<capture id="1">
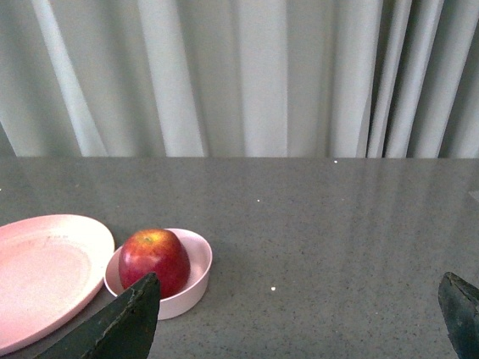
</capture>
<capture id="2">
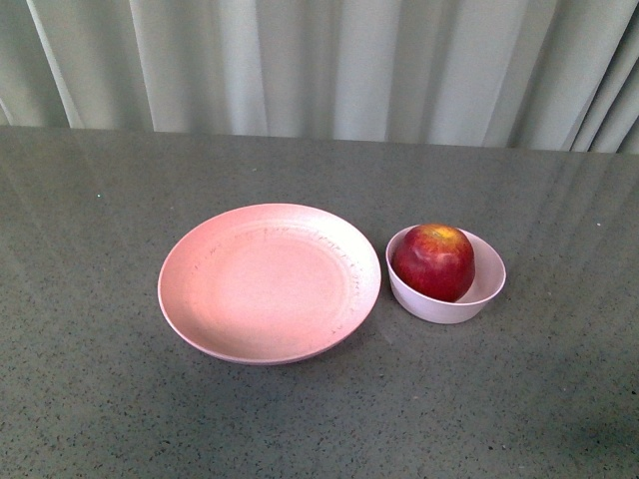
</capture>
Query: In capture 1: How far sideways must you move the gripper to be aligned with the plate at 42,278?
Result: 29.1 cm left
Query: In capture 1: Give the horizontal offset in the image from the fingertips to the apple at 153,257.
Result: 13.1 cm left
